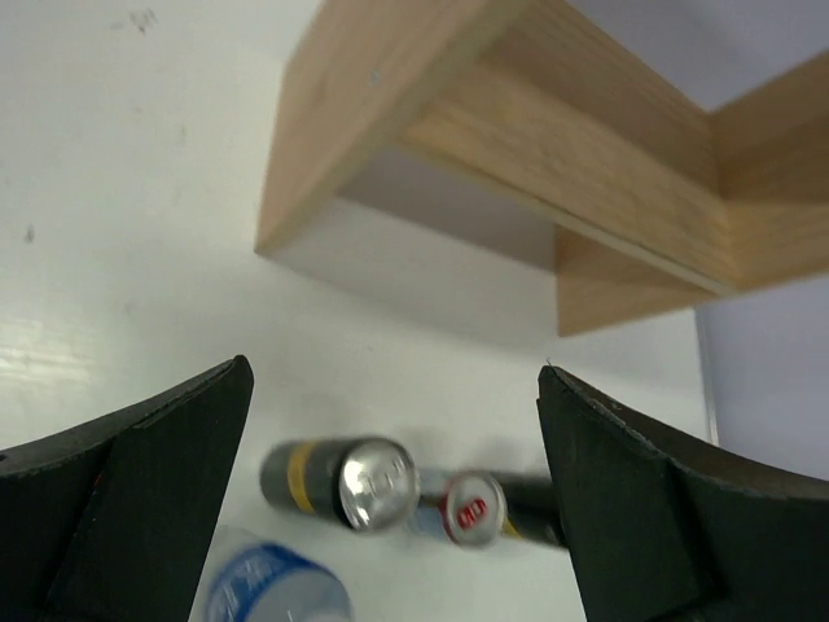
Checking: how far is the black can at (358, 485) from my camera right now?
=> 29.2 centimeters
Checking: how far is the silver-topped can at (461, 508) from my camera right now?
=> 34.3 centimeters
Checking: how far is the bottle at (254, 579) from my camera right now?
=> 25.2 centimeters
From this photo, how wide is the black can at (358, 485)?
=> 5.0 centimeters
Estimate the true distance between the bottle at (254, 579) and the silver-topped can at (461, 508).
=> 14.5 centimeters
